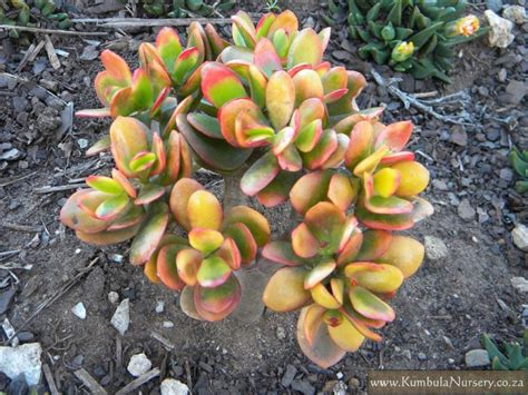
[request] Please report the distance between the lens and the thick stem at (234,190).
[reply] It's roughly 701 millimeters from the lens.
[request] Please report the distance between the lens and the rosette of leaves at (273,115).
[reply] It's roughly 609 millimeters from the lens.
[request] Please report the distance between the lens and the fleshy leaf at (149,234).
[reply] It's roughly 594 millimeters from the lens.
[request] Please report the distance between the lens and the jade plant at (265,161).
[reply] It's roughly 610 millimeters from the lens.
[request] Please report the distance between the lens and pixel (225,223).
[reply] It's roughly 616 millimeters from the lens.
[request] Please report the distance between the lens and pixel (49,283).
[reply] It's roughly 793 millimeters from the lens.
